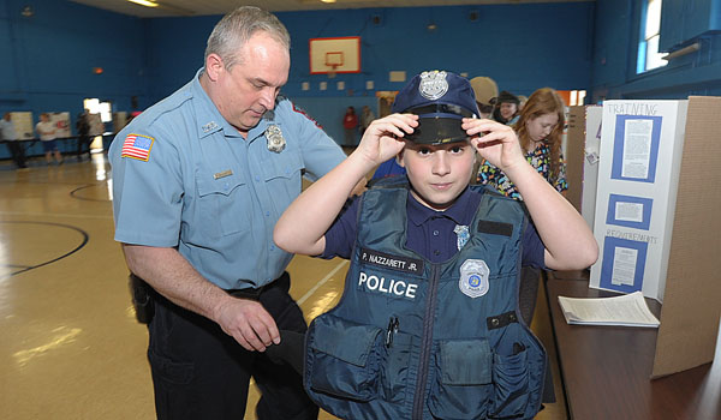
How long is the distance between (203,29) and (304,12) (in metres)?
3.68

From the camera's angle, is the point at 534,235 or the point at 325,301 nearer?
the point at 534,235

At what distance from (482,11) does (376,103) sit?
4.16 metres

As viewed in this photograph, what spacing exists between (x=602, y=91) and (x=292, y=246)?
12.6 meters

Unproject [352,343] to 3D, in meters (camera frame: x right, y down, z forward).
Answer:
(-0.02, 0.29, 1.06)

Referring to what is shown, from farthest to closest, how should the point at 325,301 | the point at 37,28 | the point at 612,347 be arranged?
the point at 37,28 → the point at 325,301 → the point at 612,347

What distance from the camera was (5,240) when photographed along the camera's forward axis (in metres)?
5.18

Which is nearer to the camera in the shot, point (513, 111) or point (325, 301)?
point (325, 301)

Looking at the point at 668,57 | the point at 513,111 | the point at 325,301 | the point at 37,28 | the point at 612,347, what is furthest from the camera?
the point at 37,28

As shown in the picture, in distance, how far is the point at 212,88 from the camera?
1.61 m

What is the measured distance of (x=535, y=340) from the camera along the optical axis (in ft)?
3.47

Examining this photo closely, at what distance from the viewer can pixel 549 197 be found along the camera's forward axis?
3.40ft

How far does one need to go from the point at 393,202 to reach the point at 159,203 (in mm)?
703

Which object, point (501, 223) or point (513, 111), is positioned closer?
point (501, 223)

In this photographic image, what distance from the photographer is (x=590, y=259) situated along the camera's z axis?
1072mm

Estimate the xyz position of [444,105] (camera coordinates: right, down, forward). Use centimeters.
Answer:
(18, -23, 108)

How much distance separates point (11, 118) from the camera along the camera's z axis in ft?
38.0

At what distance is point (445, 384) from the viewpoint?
3.33ft

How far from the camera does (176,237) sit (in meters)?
1.47

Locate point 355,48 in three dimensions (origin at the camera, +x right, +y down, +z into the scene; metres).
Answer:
(-0.16, -4.92, 15.18)

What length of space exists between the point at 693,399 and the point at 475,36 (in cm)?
1514

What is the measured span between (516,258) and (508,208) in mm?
118

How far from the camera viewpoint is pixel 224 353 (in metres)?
1.64
